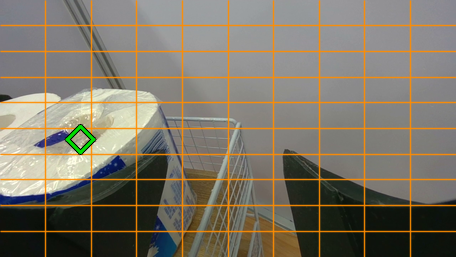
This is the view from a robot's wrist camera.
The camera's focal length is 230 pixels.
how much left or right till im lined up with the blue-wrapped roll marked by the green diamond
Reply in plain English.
8.4 cm to the left, more or less.
